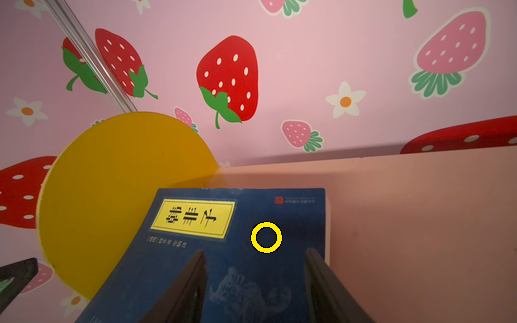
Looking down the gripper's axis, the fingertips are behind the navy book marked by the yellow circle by 0.029 meters.
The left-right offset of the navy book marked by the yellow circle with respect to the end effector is 0.009 meters right.
